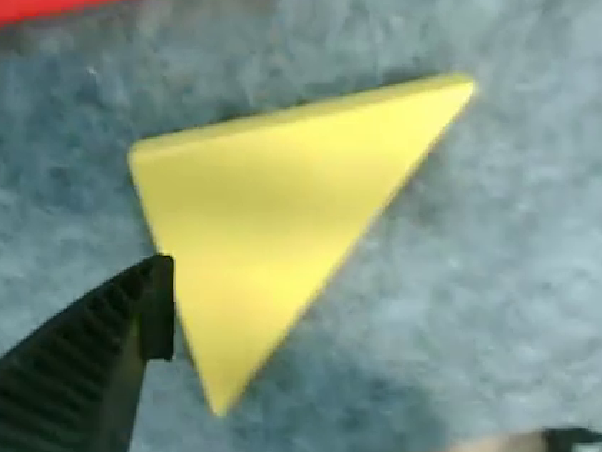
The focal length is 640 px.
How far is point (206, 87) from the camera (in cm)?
13.0
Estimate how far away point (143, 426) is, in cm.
16.6
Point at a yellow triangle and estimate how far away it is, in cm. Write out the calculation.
Location: (260, 202)
Edges: (193, 130), (349, 251)
Apparent size = √((349 - 193)² + (251 - 130)²) = 197 px
Actual size ≈ 4.0 cm
Depth = focal length · actual size / apparent size = 640 · 4.0 / 197 = 13.0 cm
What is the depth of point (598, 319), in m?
0.145
